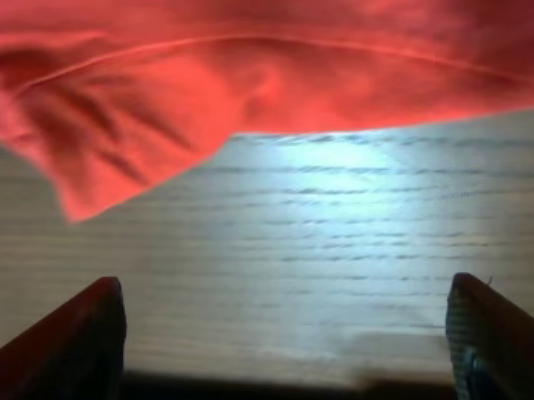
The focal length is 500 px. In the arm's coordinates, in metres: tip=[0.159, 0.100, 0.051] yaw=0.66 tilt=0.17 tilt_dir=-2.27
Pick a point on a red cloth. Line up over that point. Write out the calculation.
Red cloth: pixel (130, 9)
Spot straight below the gripper: (319, 150)
Gap right in the picture ≈ -0.050 m
Gap up in the picture ≈ 0.044 m
Picture right, in the arm's axes = (cos(yaw), sin(yaw)) = (cos(0.66), sin(0.66)) = (0.790, 0.613)
Picture up, in the arm's axes = (-sin(yaw), cos(yaw)) = (-0.613, 0.790)
Move = gap right × picture right + gap up × picture up = -0.050 × (0.790, 0.613) + 0.044 × (-0.613, 0.790) = (-0.066, 0.004) m
Goal = tip + move = (0.159, 0.100) + (-0.066, 0.004) = (0.093, 0.104) m
Length of the move = √((-0.066)² + 0.004²) = 0.066 m
Lined up before the move (within 0.02 m)? 0.066 ≥ 0.02, so no
